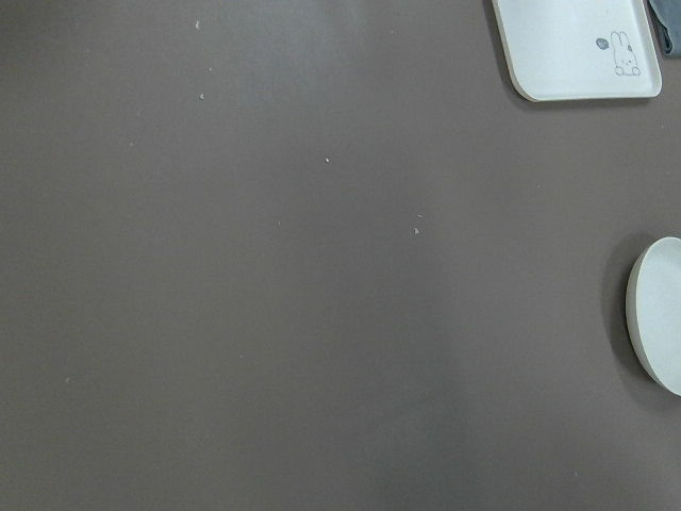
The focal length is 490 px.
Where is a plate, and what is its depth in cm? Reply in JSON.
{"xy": [653, 290], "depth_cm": 62.9}
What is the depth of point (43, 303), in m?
0.315
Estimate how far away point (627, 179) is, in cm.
64.1
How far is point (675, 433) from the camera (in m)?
0.622
